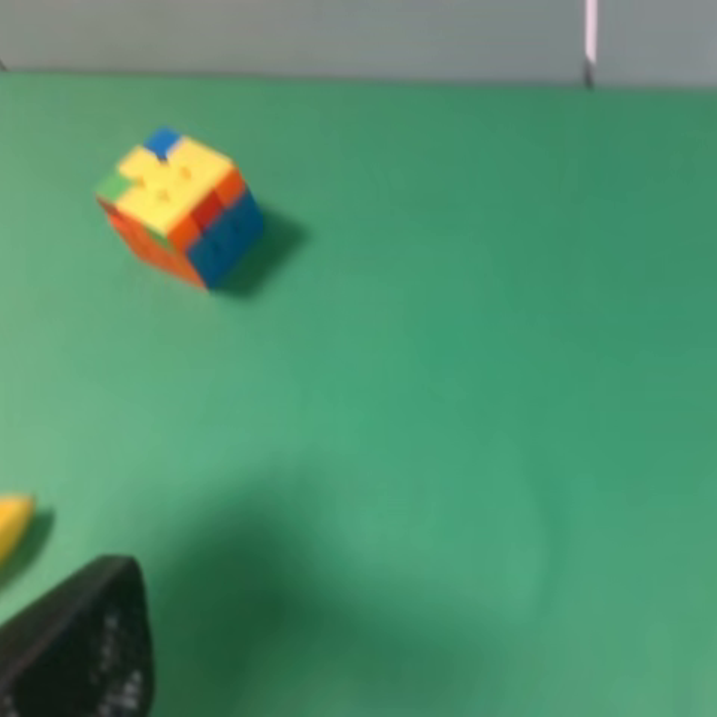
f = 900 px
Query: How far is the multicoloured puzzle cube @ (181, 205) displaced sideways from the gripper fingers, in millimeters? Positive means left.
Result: 141
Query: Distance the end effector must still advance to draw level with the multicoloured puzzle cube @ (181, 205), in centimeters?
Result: 35.9
